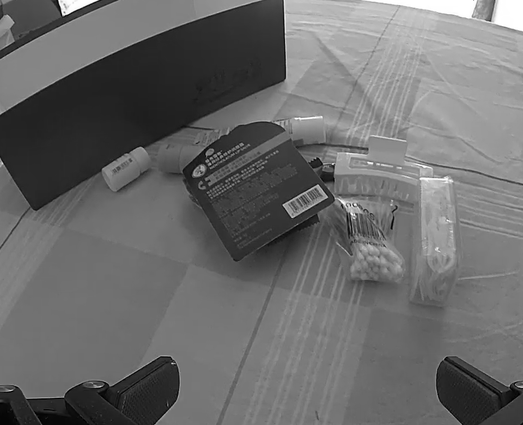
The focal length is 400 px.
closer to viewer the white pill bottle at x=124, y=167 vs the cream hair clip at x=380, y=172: the cream hair clip
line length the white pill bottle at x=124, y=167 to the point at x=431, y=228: 28.6 cm
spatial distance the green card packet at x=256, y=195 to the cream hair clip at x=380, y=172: 11.0 cm
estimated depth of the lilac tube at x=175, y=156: 38.4 cm
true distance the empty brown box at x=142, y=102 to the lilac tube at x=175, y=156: 7.9 cm
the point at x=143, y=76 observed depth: 38.9 cm
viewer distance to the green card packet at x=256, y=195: 31.5 cm
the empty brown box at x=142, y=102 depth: 40.6 cm
